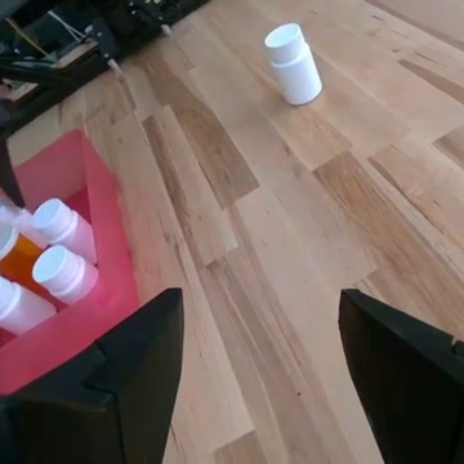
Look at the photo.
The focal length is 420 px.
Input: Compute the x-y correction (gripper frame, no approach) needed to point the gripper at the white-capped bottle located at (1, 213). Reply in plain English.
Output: Go 24.2 cm left and 7.8 cm down.
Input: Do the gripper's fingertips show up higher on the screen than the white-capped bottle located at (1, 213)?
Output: No.
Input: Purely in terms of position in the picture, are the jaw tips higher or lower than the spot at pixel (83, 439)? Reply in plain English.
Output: In the picture, the jaw tips appear higher than the spot at pixel (83, 439).
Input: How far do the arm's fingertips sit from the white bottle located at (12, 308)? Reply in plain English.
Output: Around 33.2 cm, I'd say.
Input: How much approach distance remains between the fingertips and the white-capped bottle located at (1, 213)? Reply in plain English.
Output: 31.4 cm from the fingertips.
